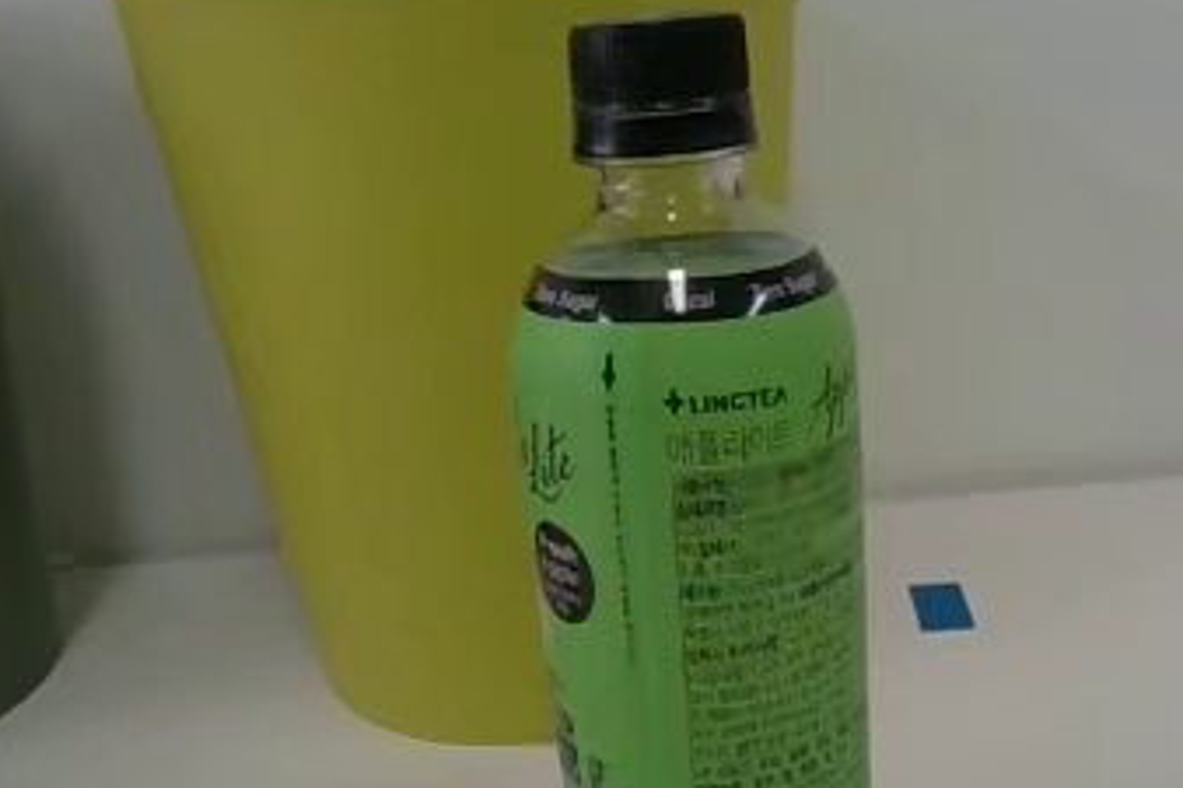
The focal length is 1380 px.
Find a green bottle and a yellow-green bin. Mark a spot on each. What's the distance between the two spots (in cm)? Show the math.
Green bottle: at (687, 411), depth: about 22.3 cm
Yellow-green bin: at (365, 180), depth: about 34.2 cm
Gap in the image plane: about 10.7 cm
Depth gap = 34.2 - 22.3 = 11.9 cm
Total distance = sqrt(gap in the image plane^2 + depth gap^2) = sqrt(10.7^2 + 11.9^2) = 16.0 cm
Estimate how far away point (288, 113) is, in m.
0.34
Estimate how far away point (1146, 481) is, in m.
0.58
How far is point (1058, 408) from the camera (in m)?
0.57
